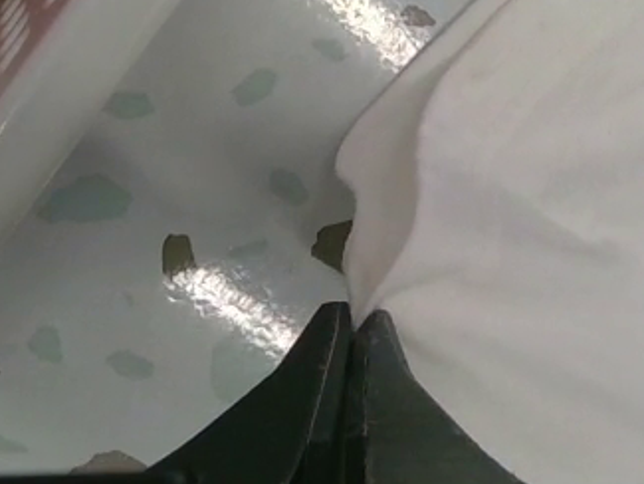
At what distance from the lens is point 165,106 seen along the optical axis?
179 millimetres

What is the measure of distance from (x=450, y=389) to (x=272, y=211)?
2.88 inches

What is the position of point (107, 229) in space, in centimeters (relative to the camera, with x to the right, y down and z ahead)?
(-4.9, -0.3, 18.5)

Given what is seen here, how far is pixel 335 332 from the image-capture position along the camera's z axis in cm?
12.7

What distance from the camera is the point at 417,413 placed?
0.093 m

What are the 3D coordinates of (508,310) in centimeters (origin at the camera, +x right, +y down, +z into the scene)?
(5.2, 1.9, 21.5)

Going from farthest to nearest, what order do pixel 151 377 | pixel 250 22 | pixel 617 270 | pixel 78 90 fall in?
1. pixel 617 270
2. pixel 151 377
3. pixel 250 22
4. pixel 78 90

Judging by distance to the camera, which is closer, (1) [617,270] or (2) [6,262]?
(2) [6,262]

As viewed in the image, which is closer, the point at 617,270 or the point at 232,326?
the point at 232,326

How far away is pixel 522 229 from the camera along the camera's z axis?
0.208m

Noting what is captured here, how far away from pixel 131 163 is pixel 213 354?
5.3 centimetres

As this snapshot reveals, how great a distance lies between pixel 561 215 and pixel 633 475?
98 mm

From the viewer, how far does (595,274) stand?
21.9 centimetres

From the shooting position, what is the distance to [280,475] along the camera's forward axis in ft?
0.245

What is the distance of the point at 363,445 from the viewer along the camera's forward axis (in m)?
0.084

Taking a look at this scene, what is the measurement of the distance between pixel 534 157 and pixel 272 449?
14.1cm

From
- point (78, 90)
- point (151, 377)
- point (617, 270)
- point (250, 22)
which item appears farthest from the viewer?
point (617, 270)

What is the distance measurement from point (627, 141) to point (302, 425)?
0.154 metres

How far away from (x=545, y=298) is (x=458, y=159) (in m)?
0.051

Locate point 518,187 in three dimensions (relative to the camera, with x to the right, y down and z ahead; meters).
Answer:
(0.053, -0.015, 0.204)

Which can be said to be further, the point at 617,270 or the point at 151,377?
the point at 617,270

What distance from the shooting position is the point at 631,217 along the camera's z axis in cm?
21.6

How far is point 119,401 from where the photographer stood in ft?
0.656
